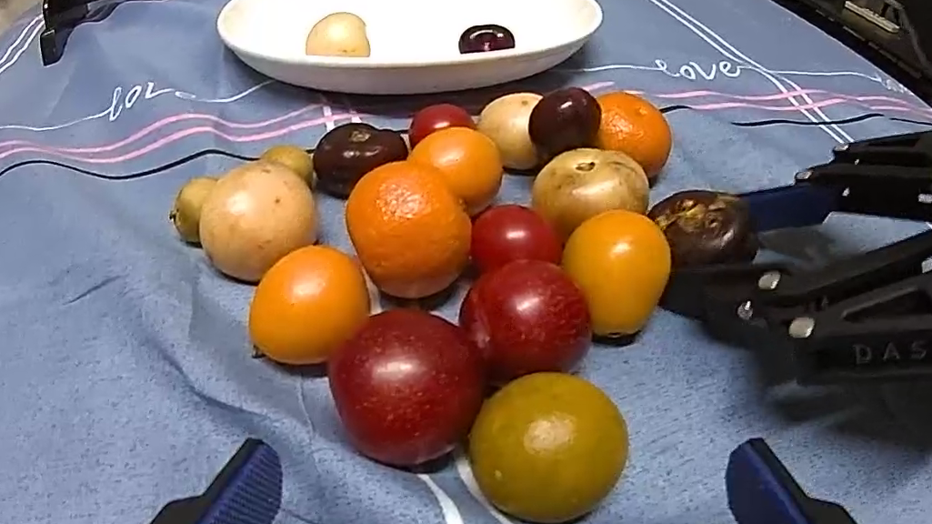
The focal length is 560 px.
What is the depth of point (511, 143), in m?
0.243
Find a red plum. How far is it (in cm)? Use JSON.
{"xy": [405, 387], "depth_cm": 13.1}
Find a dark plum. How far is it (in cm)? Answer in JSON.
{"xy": [486, 37], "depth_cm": 29.3}
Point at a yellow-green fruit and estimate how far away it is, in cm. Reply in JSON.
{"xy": [548, 446], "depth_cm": 12.4}
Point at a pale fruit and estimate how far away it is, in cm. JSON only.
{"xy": [339, 35], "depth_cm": 27.3}
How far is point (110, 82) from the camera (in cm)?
28.6
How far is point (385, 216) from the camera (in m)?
0.169
